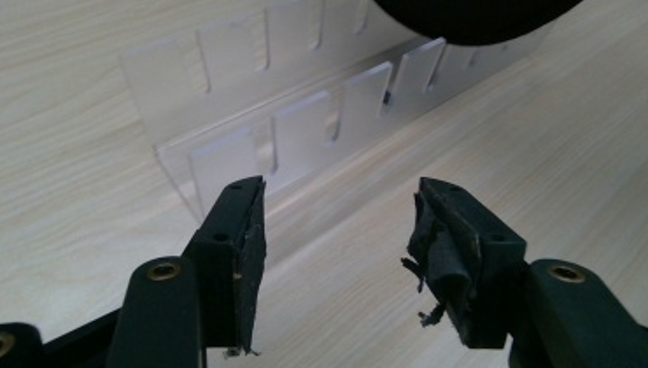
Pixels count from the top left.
(1) Guess how far pixel [216, 226] is from the lens. Use a full sentence.
Solution: From where the picture was taken, pixel [216, 226] is about 8.0 cm away.
(2) Is it the rack @ [289, 128] or pixel [612, 256] that's closer to the camera? Use a full sentence.
Solution: Looking at the rack @ [289, 128] and pixel [612, 256], what sits nearer the lens is the rack @ [289, 128].
